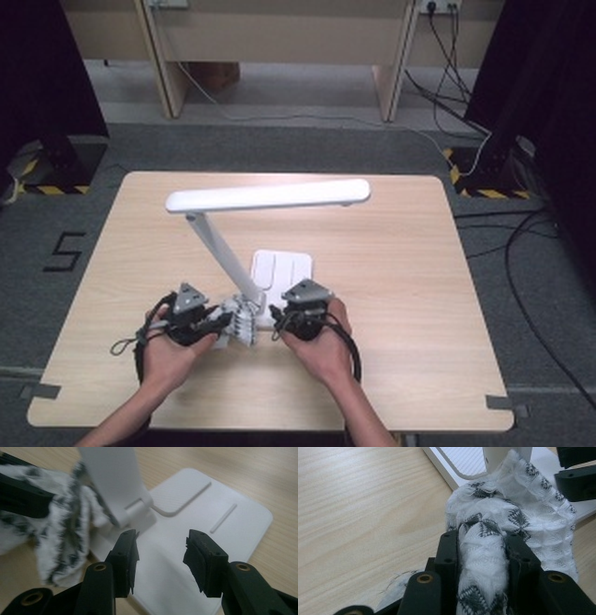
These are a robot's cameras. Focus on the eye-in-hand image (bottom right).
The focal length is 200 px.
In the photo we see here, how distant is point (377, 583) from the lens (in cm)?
14.0

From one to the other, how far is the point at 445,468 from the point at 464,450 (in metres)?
0.030

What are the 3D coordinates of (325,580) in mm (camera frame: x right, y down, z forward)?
(-83, 34, 141)

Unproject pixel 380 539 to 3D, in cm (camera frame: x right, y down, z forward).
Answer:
(-5.2, 0.7, 16.1)

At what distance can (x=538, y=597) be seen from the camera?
63 millimetres

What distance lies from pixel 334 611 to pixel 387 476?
12.7 cm

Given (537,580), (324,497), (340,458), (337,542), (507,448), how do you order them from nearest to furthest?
(537,580) < (507,448) < (337,542) < (324,497) < (340,458)

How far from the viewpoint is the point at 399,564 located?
0.485 ft

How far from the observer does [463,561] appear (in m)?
0.079

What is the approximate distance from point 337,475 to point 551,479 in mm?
205

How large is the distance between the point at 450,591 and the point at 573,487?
0.115 metres

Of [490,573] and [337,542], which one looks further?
[337,542]

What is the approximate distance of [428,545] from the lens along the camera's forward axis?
158 mm

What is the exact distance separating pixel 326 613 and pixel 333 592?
0.043ft

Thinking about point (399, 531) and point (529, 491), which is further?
point (399, 531)

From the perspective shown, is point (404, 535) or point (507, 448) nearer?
point (507, 448)

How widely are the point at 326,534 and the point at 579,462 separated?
0.210 metres

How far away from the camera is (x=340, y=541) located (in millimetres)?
160

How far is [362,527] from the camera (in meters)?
0.167

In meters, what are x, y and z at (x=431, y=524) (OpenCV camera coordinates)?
(-0.012, -0.005, 0.169)

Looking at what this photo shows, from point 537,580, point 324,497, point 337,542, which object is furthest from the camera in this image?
point 324,497

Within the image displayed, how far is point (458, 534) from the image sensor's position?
95mm

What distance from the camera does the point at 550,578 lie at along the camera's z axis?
0.064 meters
